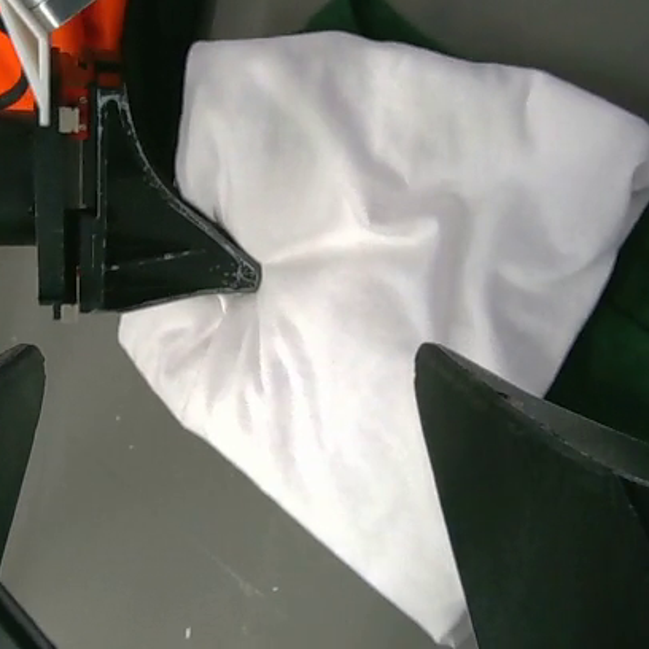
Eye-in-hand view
**Question:** How far is the white shirt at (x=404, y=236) from where the fingertips are?
[1] 11.4 cm [2] 5.3 cm
**Answer:** [1]

